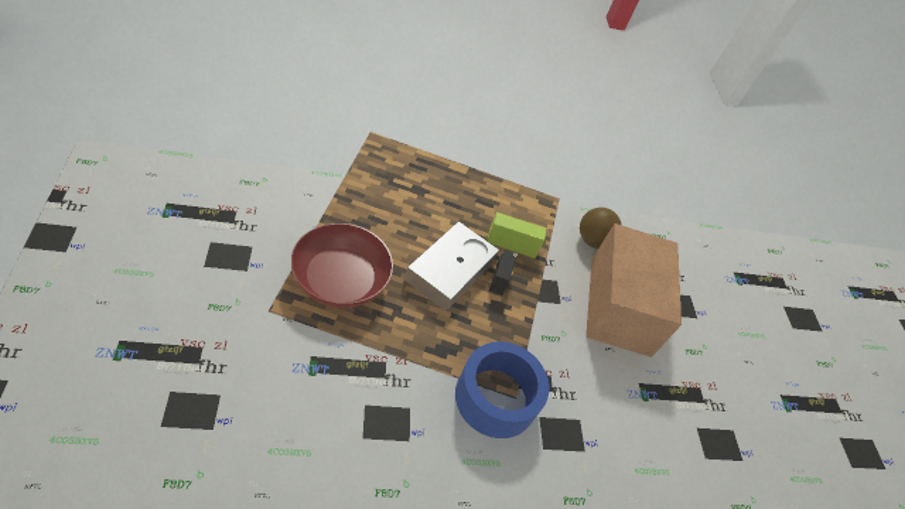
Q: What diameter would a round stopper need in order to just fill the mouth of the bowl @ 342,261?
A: 12.6 cm
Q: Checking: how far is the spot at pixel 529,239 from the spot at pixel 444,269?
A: 14.2 cm
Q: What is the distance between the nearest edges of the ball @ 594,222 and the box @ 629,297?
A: 0.7 cm
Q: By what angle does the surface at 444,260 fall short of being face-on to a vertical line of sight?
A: 0°
